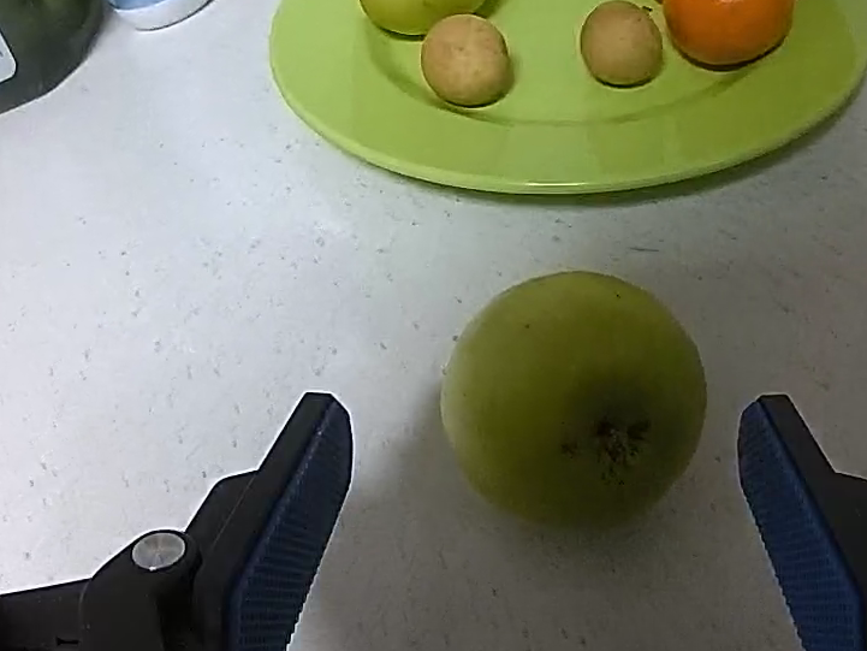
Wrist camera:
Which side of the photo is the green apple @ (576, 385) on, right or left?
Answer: Right.
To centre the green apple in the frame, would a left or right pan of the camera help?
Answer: Right.
